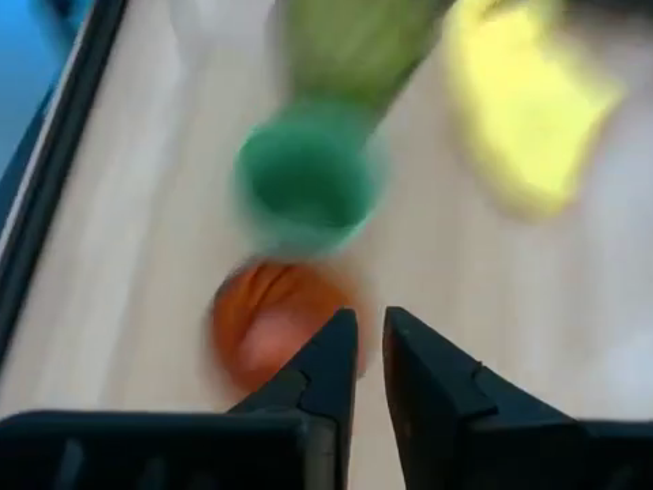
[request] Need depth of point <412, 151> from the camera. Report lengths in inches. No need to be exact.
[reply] Roughly 18 inches from the viewpoint.
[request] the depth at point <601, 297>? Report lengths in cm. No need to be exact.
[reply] About 44 centimetres.
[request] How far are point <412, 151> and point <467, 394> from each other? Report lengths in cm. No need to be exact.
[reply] About 42 centimetres apart.
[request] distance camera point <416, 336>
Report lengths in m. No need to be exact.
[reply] It's roughly 0.08 metres from the lens.
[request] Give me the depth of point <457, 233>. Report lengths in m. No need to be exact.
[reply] It's about 0.44 metres away.
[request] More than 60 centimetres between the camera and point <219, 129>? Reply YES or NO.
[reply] NO
